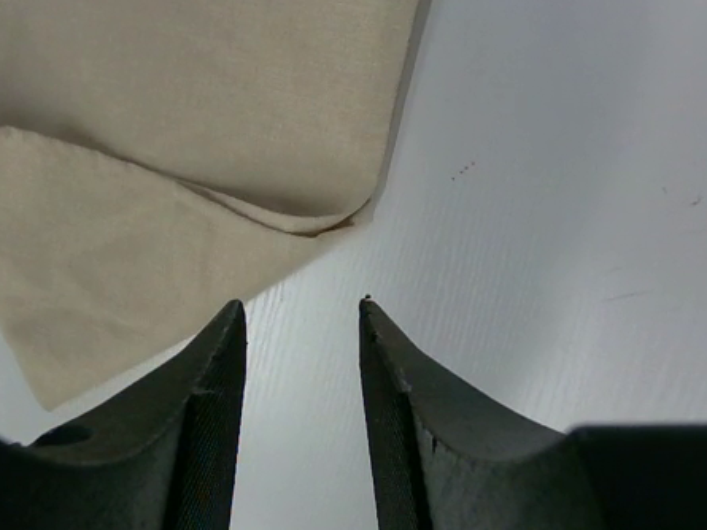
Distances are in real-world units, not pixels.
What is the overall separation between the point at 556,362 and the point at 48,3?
35.2 centimetres

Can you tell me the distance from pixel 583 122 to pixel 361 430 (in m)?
0.195

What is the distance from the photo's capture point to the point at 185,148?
34.4 centimetres

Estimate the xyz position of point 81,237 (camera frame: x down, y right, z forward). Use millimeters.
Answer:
(-17, -166, 367)

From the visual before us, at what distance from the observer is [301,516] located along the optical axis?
36.2cm

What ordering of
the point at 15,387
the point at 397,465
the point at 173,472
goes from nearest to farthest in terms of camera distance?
the point at 173,472
the point at 397,465
the point at 15,387

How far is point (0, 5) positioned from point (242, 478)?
0.324 m

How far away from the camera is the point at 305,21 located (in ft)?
1.044

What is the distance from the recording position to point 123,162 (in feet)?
1.156

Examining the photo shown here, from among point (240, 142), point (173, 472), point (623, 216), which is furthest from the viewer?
point (240, 142)

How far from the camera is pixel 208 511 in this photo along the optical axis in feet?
0.295

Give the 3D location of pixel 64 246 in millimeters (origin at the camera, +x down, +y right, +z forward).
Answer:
(-11, -178, 370)

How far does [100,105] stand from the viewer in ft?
1.158

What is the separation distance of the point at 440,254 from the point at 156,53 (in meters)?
0.195

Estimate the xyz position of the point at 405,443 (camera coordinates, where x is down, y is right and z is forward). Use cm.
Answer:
(2.2, 0.6, 8.0)

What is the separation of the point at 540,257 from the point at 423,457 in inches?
10.14

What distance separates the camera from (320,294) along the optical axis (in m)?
0.340

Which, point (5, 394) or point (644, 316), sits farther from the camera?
point (5, 394)

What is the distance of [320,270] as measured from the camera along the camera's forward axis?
0.338 m

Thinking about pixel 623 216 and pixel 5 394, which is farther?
pixel 5 394

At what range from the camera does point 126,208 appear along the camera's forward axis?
35.5 centimetres

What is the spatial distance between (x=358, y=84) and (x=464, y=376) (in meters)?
0.160

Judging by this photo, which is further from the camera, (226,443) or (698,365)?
(698,365)
